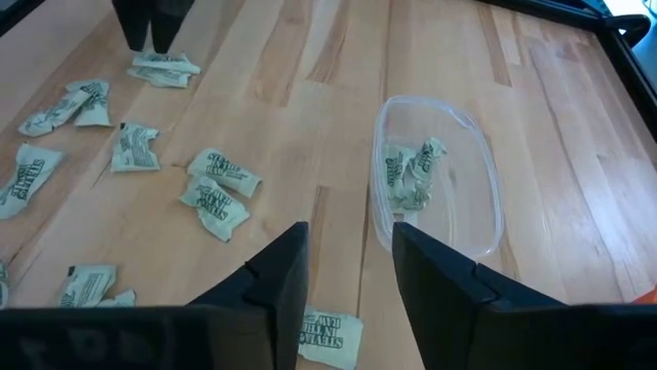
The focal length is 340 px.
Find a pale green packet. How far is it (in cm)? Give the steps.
Pixel: (222, 211)
Opposite edges: (201, 220), (225, 191)
Size in the image = sqrt((225 - 201)^2 + (220 - 191)^2) = 38 px
Actual size: about 2.7 cm
Depth = focal length * actual size / size in the image = 340 * 2.7 / 38 = 24.2 cm
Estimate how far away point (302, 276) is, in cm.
9.0
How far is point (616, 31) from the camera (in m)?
0.518
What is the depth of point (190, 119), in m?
0.296
